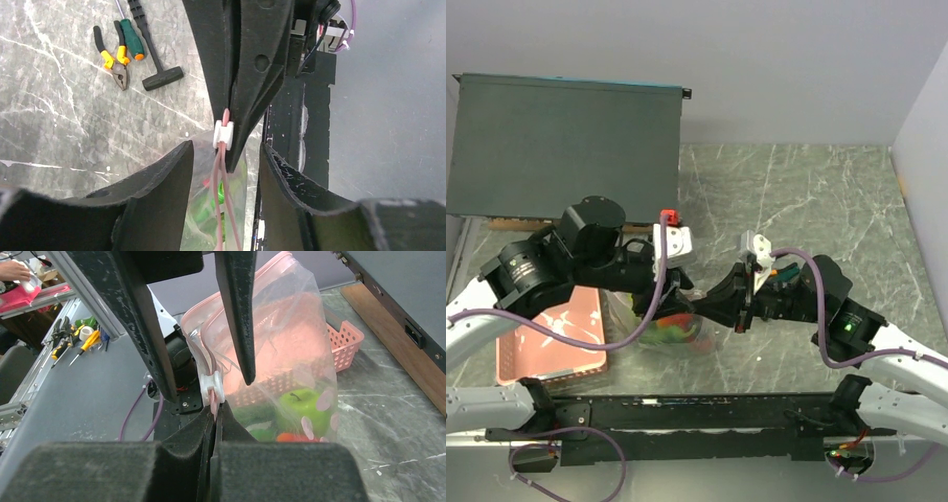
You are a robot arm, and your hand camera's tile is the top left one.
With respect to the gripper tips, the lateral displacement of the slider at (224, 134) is 0.2 centimeters to the left.
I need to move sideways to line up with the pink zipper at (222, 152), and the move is 0.3 centimeters to the left.
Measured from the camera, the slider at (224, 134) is 15.3 centimeters away.
